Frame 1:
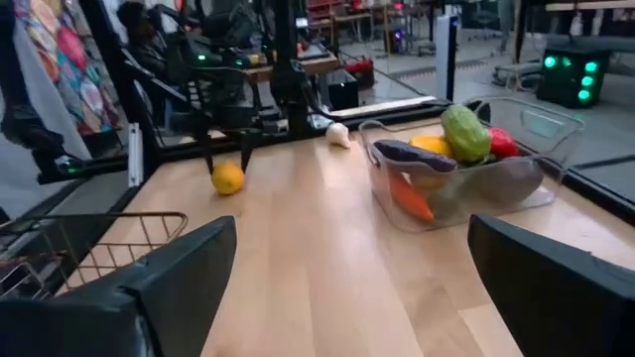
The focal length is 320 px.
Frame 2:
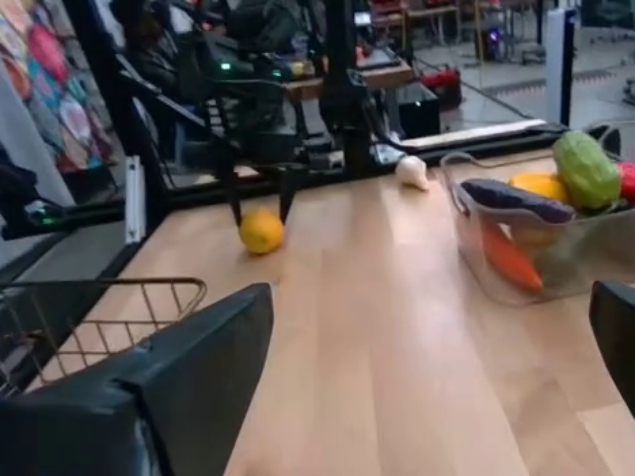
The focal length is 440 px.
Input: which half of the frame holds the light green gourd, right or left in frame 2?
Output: right
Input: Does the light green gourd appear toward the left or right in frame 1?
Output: right
